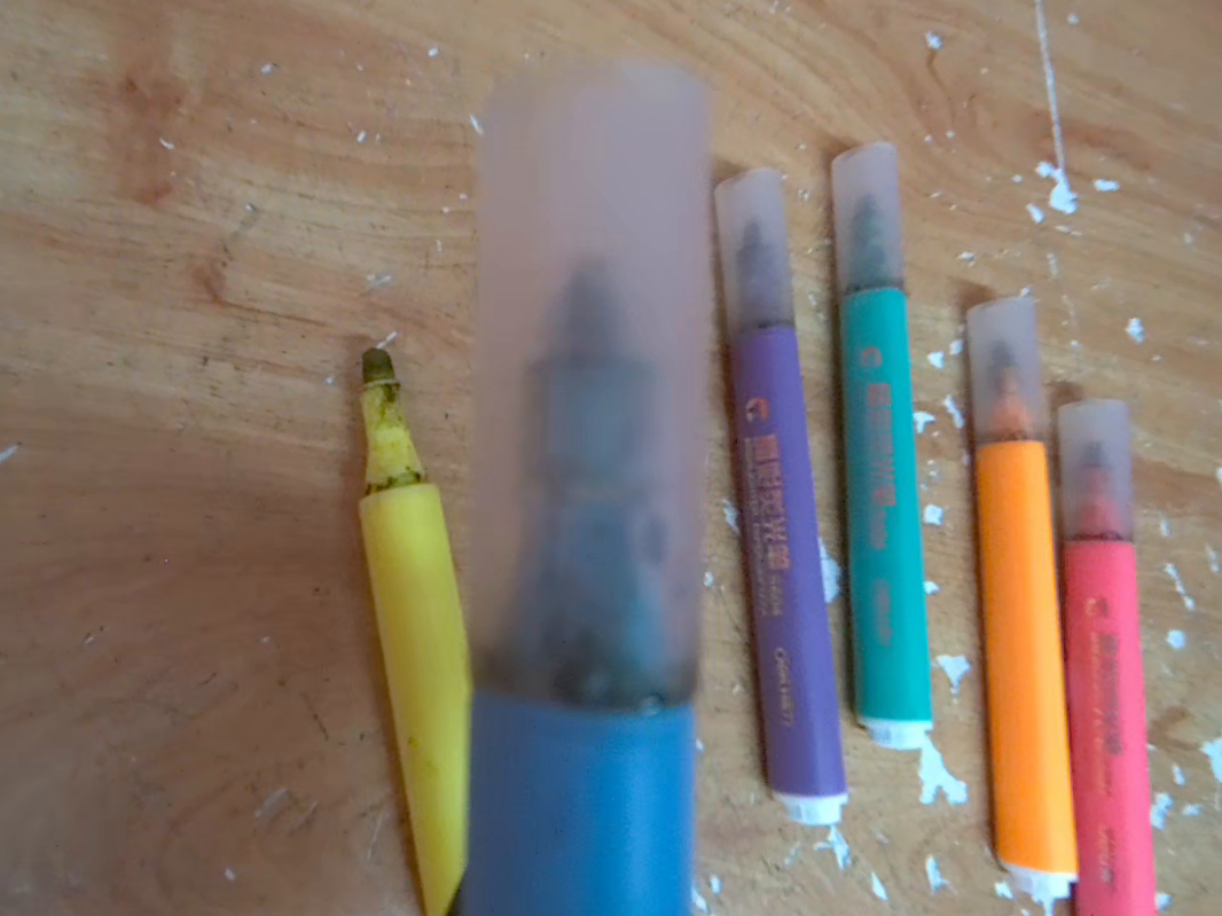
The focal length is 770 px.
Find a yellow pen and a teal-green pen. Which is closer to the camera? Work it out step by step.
Yellow pen: pixel (405, 525), depth: about 13.9 cm
Teal-green pen: pixel (893, 697), depth: about 17.0 cm
Depths: 13.9 < 17.0
Answer: yellow pen
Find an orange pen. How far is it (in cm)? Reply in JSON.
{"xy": [1024, 649], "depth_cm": 18.6}
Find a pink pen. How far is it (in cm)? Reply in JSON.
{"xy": [1115, 893], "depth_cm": 18.2}
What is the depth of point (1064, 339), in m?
0.222
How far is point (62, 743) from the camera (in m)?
0.128
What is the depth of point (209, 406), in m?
0.144
